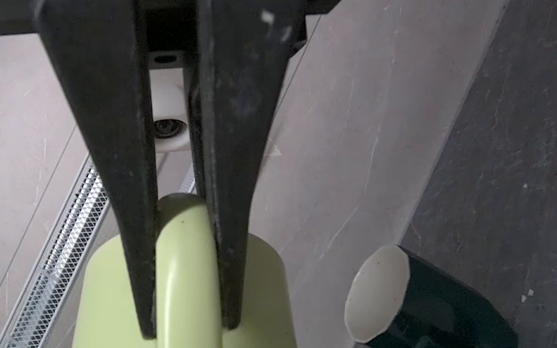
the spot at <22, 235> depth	51 centimeters
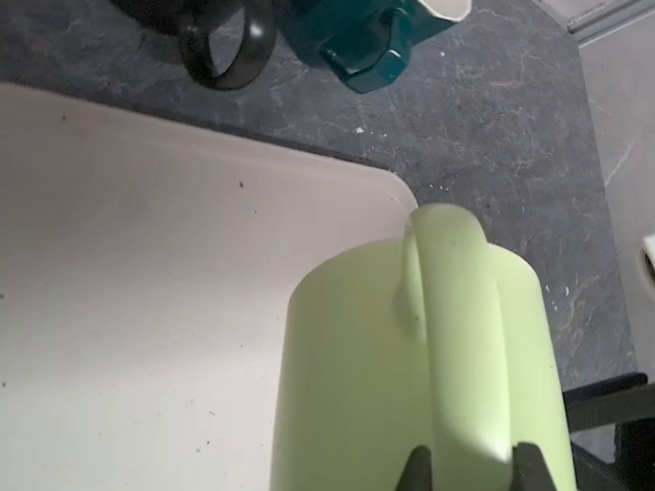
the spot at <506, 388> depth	8 centimeters
